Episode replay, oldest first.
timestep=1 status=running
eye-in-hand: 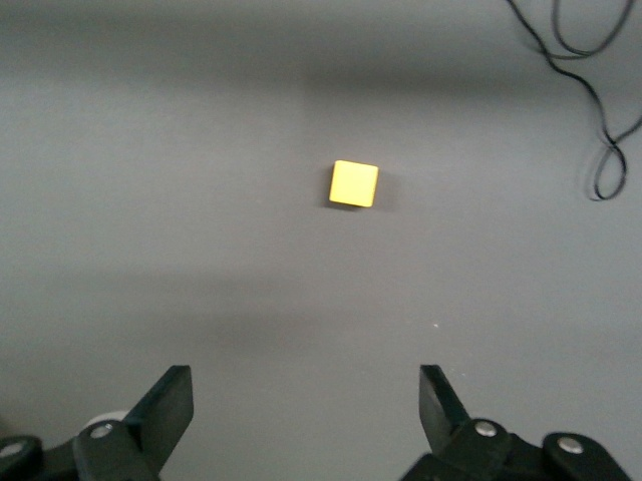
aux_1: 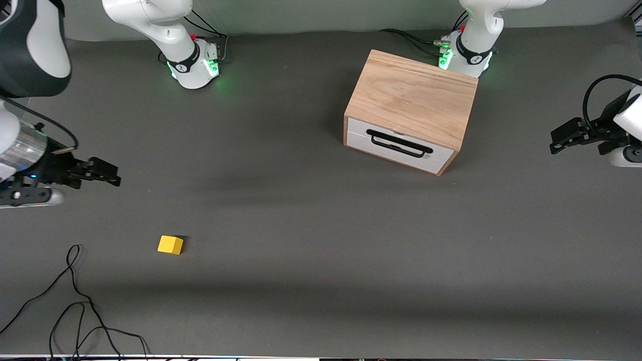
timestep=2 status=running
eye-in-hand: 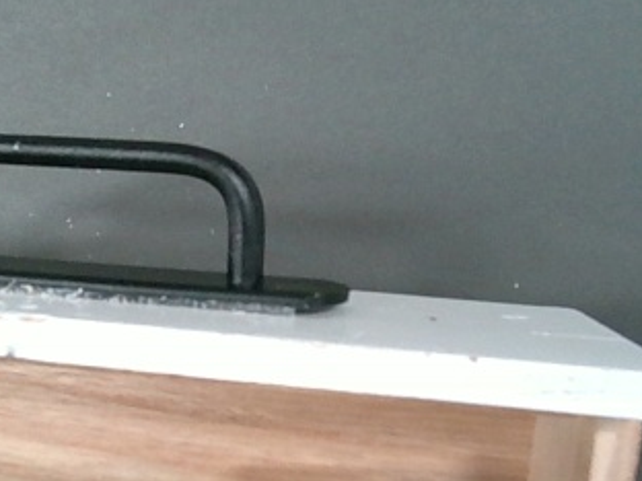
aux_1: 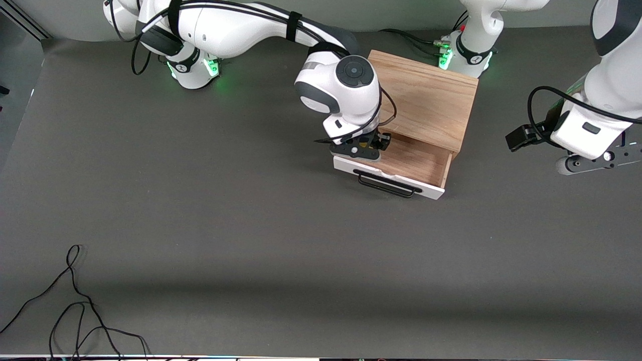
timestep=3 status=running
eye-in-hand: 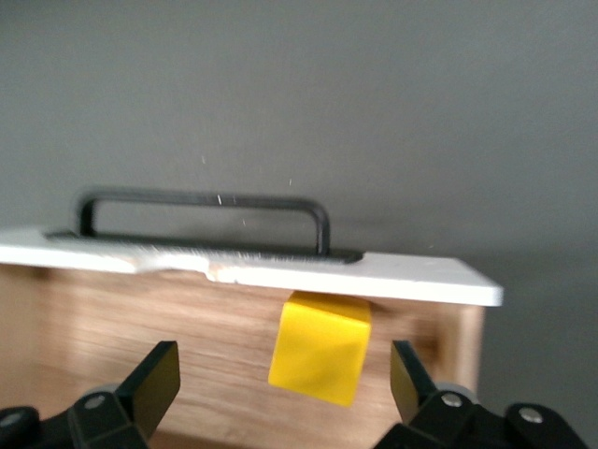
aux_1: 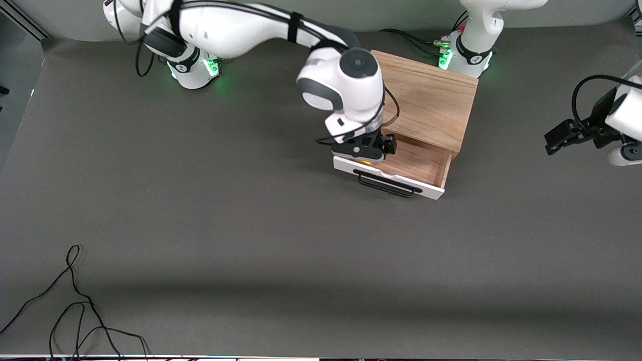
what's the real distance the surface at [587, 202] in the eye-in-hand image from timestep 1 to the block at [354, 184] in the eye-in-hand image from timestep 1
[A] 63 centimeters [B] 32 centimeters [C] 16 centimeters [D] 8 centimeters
B

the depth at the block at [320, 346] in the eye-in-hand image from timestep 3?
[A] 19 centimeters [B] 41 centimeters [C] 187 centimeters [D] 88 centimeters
A

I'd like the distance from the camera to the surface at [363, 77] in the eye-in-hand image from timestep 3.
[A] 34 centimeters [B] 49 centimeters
A

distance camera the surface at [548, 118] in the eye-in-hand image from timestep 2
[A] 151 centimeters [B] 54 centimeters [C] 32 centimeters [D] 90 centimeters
C

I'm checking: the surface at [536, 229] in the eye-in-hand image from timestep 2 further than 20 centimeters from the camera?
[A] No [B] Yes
B

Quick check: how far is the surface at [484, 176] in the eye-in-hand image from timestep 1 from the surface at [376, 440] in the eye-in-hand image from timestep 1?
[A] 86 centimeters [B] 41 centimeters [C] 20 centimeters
B

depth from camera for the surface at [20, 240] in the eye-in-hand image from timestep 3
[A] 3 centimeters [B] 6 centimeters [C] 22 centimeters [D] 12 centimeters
C

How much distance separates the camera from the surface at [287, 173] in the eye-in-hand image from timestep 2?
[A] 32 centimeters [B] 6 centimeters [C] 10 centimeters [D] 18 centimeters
A

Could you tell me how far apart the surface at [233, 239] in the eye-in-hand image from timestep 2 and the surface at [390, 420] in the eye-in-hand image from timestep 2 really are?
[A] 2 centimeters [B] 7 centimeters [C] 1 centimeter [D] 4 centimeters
B

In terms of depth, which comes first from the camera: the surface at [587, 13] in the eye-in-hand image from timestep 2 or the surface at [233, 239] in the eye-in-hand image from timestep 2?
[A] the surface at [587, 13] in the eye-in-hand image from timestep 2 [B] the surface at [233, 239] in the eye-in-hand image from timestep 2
B

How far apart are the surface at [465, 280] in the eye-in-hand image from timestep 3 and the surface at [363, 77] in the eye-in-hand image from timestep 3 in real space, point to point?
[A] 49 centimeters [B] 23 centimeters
B

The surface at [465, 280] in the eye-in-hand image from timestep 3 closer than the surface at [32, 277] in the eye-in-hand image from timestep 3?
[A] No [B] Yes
B

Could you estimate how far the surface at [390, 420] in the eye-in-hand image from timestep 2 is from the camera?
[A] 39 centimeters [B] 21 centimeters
B

